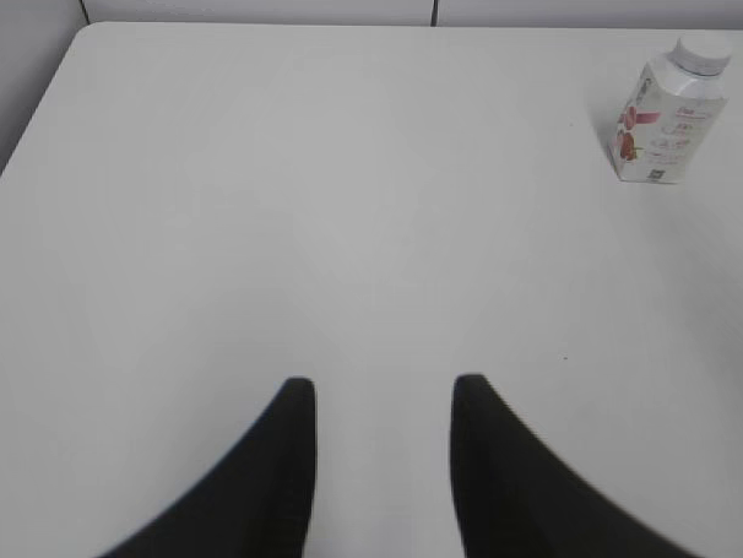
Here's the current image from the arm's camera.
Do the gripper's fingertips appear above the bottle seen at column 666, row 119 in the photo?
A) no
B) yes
A
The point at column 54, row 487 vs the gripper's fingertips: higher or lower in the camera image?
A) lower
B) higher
A
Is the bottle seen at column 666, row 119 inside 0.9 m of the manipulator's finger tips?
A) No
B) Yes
B
